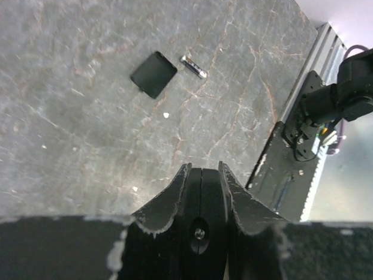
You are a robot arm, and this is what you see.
How wide does the hand have to open to take the cover at x=153, y=74?
[A] 4 cm [B] 6 cm
[A] 4 cm
What's the depth to the cover at x=153, y=74?
[A] 52 cm [B] 33 cm
[B] 33 cm
